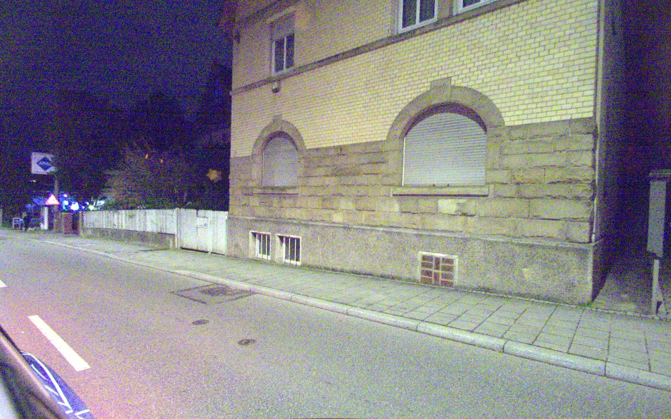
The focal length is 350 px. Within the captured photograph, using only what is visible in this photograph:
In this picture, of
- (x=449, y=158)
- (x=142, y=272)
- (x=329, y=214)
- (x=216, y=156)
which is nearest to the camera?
(x=449, y=158)

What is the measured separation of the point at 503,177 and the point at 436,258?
1773 millimetres

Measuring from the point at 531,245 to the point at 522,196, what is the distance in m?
0.76

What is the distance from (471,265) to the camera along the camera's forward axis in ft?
19.5

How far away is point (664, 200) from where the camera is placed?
922 cm

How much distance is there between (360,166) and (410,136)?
121 cm

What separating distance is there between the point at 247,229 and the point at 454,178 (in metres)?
6.14

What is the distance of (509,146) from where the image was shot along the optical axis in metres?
5.62

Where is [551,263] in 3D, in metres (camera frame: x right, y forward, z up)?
(3.30, 5.19, -0.81)

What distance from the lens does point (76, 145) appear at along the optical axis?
26765 mm

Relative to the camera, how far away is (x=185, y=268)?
29.5 feet

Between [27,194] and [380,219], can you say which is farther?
[27,194]

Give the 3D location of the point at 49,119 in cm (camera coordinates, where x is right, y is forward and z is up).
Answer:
(-2141, 2658, 658)

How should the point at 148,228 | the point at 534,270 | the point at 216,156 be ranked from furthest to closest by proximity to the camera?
the point at 216,156 → the point at 148,228 → the point at 534,270

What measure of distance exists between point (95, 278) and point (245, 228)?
3837 mm

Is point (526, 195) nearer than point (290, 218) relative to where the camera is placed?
Yes

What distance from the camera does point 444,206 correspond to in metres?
6.37

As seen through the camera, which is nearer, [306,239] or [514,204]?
[514,204]

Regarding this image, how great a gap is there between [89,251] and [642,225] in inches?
789

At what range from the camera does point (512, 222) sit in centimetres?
559

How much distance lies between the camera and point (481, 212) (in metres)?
5.93

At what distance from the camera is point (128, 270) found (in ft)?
30.1

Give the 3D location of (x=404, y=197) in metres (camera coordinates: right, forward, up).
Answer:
(1.47, 6.88, 0.21)
